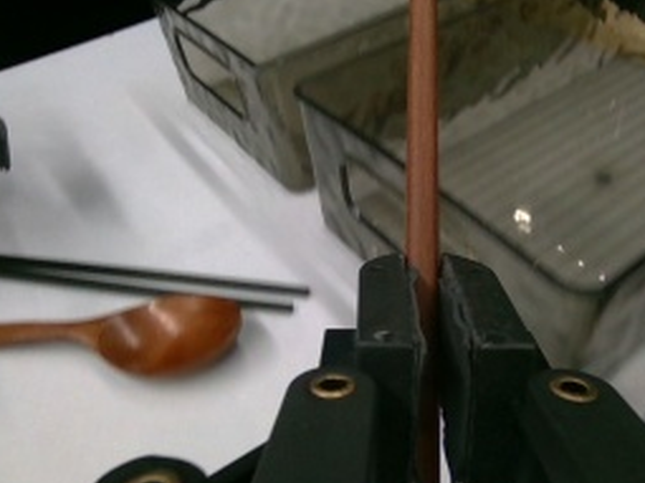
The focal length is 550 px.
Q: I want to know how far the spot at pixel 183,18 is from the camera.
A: ~30.7 centimeters.
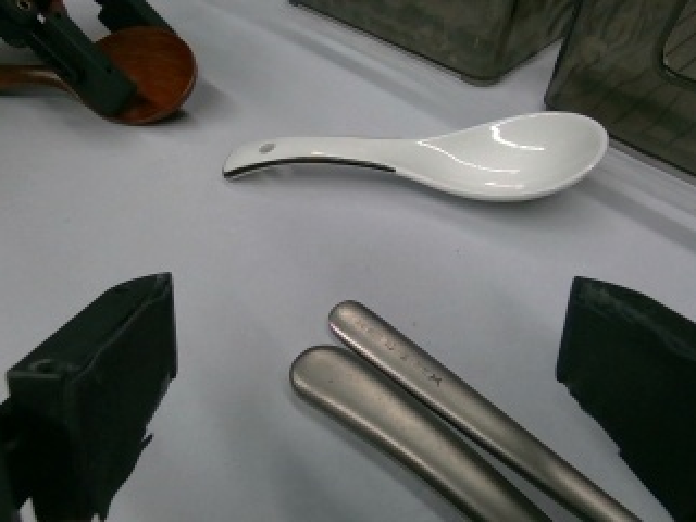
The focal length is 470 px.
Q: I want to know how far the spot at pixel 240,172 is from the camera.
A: ~17.9 centimeters.
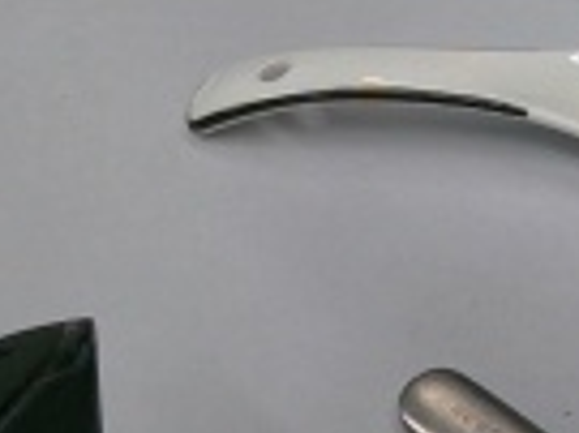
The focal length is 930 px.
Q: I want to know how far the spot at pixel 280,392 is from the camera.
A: ~14.5 centimeters.
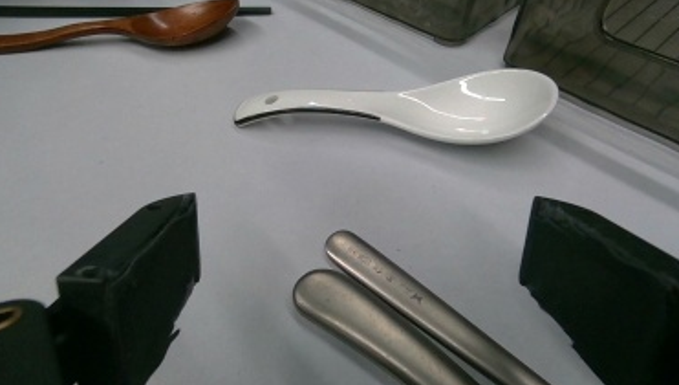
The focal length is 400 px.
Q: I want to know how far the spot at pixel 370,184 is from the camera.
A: ~15.8 centimeters.
